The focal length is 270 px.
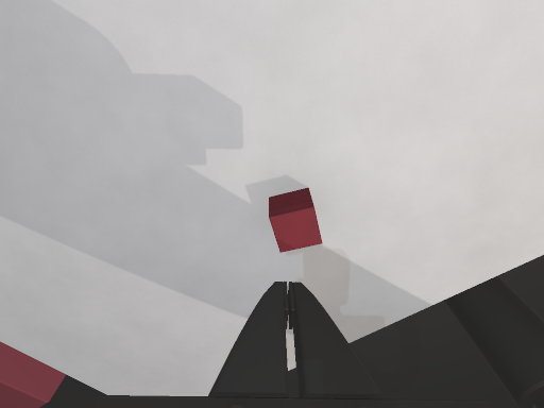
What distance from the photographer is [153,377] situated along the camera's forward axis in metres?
0.319

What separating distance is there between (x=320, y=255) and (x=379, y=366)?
1520mm

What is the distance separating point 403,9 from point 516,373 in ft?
1.333

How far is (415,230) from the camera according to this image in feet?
0.727

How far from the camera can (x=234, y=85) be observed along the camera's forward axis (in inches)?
6.65

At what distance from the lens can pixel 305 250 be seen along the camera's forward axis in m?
0.231

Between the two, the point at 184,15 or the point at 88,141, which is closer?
the point at 184,15

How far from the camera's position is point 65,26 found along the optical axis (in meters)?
0.154

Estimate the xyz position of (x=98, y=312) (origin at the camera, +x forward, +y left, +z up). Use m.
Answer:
(0.266, 0.168, -0.106)

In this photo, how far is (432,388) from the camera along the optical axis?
1524 mm

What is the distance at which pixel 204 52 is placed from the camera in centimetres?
16.0

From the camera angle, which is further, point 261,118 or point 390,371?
point 390,371

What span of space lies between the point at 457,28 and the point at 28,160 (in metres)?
0.286

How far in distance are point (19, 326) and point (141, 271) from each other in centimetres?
15.6

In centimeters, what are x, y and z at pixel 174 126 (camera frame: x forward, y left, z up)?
(18.1, 6.4, 5.1)

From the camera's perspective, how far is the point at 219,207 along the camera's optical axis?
210mm

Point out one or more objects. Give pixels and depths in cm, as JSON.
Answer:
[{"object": "block", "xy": [294, 220], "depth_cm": 18.1}]
